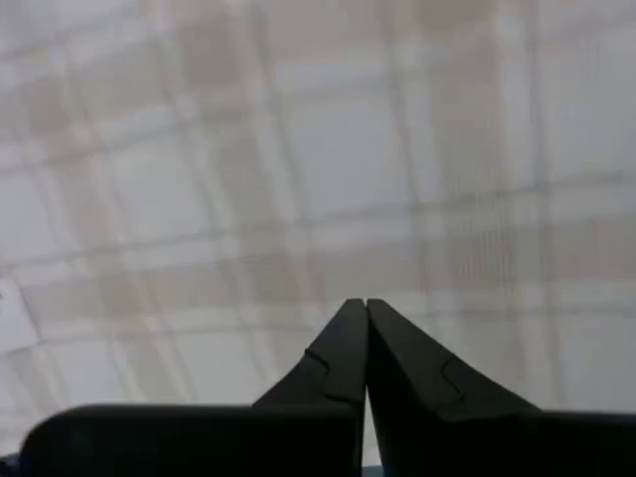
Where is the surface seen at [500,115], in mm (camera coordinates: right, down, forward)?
(52, -35, 120)

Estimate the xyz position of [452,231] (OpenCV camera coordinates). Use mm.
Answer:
(43, -2, 135)

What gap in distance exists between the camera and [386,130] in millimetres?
131

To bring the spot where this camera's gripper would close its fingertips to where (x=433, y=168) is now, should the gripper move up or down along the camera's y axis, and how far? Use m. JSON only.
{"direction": "up", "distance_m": 0.041}

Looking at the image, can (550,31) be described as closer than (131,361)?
Yes

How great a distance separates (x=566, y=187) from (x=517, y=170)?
0.014 m

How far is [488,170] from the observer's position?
12.6 centimetres

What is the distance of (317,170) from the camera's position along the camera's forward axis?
14.3cm

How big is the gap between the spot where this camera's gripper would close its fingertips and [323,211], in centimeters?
4.9

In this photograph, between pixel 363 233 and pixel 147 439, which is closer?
pixel 147 439

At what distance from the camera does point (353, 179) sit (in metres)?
0.140

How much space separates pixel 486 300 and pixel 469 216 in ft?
0.096

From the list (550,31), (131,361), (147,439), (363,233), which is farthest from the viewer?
(131,361)

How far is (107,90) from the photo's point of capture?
0.514 ft

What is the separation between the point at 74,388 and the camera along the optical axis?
0.723ft

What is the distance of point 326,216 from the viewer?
0.147 metres

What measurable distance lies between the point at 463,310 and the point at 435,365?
0.079m

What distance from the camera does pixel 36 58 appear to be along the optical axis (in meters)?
0.161

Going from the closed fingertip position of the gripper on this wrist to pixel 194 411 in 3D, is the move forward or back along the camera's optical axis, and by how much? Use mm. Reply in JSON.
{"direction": "back", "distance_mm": 73}

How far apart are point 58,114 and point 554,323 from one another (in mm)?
194

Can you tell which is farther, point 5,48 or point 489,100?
point 5,48

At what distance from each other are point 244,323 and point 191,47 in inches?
4.07

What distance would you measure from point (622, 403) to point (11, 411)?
0.297m

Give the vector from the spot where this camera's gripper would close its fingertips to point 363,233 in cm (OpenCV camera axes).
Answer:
(0.3, -2.1, 3.7)

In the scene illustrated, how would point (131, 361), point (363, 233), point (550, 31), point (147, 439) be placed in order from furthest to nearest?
point (131, 361) → point (363, 233) → point (550, 31) → point (147, 439)

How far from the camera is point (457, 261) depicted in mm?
138

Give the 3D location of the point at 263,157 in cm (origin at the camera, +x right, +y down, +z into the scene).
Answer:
(-1.9, -2.8, 14.7)
